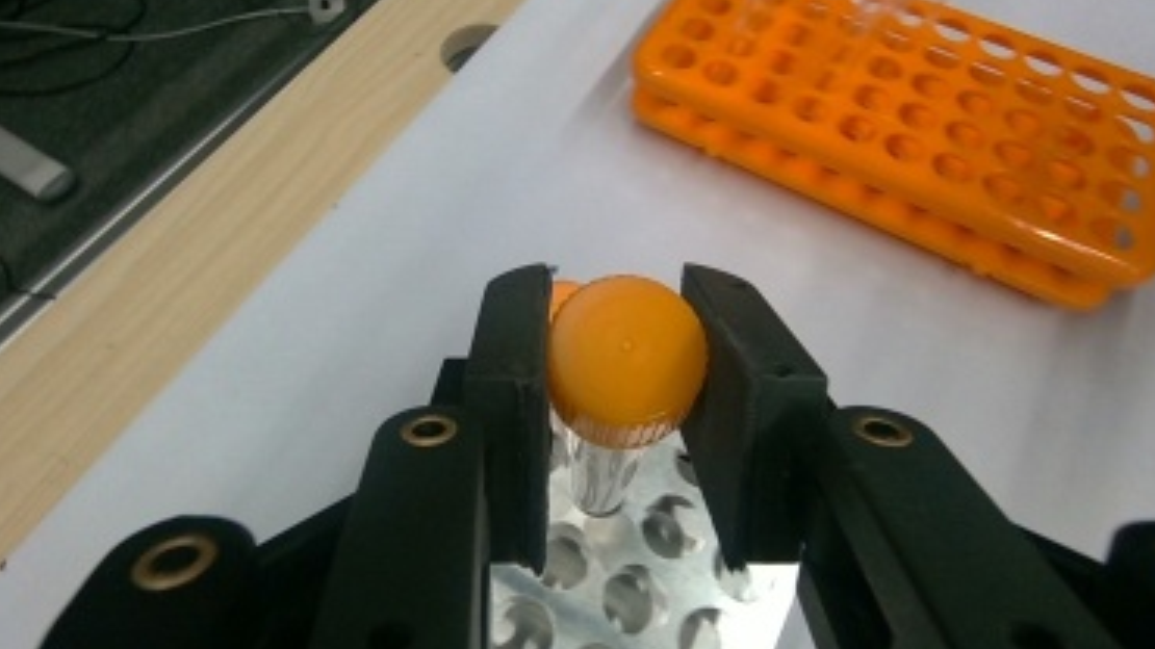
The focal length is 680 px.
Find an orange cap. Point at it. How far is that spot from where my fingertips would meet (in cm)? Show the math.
Where the fingertips would meet: at (610, 323), depth ~ 11.4 cm
Orange cap: at (629, 347), depth ~ 8.6 cm
Ahead = object depth - fingertip depth = 8.6 - 11.4 = -2.8 cm
Right of the fingertips ~ 0.0 cm
Down from the fingertips ~ 0.1 cm
Total distance = sqrt(ahead**2 + right**2 + down**2) = sqrt((-2.8)**2 + 0.0**2 + 0.1**2) = 2.8 cm
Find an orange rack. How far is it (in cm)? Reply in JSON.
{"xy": [987, 141], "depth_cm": 30.7}
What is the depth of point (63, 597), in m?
0.256
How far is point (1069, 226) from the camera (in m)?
0.290
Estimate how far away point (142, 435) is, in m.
0.286
